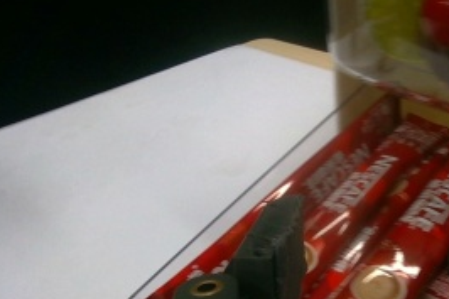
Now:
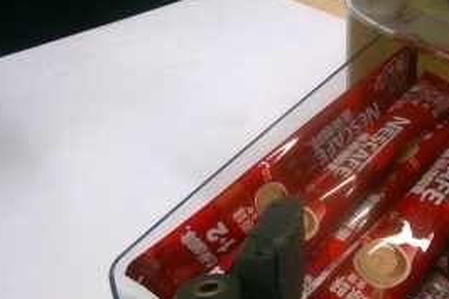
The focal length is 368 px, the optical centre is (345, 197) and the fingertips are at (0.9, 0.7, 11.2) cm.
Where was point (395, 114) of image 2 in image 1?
[383, 152]
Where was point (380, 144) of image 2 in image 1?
[371, 180]
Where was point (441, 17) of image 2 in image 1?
[417, 66]
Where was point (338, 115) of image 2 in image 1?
[330, 157]
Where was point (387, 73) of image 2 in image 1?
[373, 117]
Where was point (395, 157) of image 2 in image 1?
[386, 192]
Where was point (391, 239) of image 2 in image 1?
[385, 266]
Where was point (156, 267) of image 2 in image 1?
out of view
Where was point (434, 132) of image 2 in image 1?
[421, 167]
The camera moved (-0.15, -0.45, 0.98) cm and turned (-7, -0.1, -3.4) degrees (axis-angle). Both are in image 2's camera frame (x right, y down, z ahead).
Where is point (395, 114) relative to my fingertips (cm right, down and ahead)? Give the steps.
Match in image 1: (383, 152)
Lens distortion: small
Without the rotation = (383, 152) rotated by (7, 0.1, 3.4) degrees = (389, 108)
Shift in x = 389 − 395 = -6 px, too small to triangulate
Depth ≈ 15.5 cm
Right of the camera = (x − centre x) × depth / focal length = (395 − 345) × 15.5 / 368 = 2.1 cm
Down from the camera = (y − centre y) × depth / focal length = (114 − 197) × 15.5 / 368 = -3.5 cm
Offset = (right, down, depth) − fingertips = (2.1, -3.5, 15.5) − (0.9, 0.7, 11.2) = (1.2, -4.2, 4.3) cm
Between the fingers? no
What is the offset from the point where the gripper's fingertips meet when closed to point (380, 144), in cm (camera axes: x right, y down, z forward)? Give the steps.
Match in image 1: (371, 180)
Lens distortion: small
Without the rotation = (371, 180) rotated by (7, 0.1, 3.4) degrees = (374, 136)
Shift in y = 136 − 144 = -8 px, too small to triangulate
Depth ≈ 14.6 cm
Right of the camera = (x − centre x) × depth / focal length = (380 − 345) × 14.6 / 368 = 1.4 cm
Down from the camera = (y − centre y) × depth / focal length = (144 − 197) × 14.6 / 368 = -2.1 cm
Offset = (right, down, depth) − fingertips = (1.4, -2.1, 14.6) − (0.9, 0.7, 11.2) = (0.5, -2.8, 3.4) cm
Between the fingers? no
